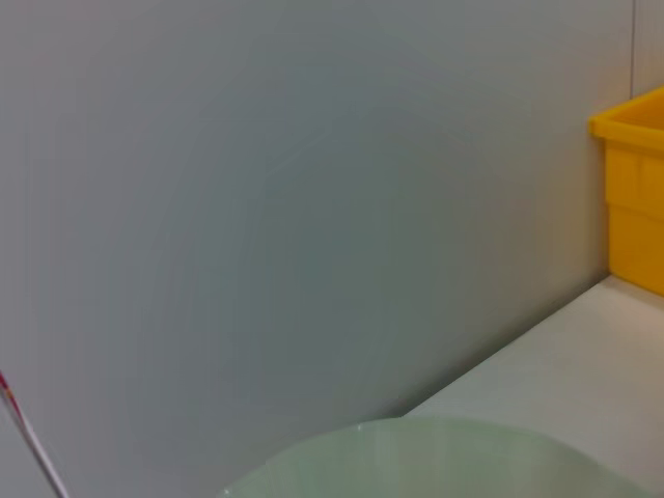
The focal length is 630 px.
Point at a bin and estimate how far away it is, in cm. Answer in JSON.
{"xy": [630, 129], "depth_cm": 37.3}
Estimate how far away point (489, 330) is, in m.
0.399
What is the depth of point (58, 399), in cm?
25.3
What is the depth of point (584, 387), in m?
0.361
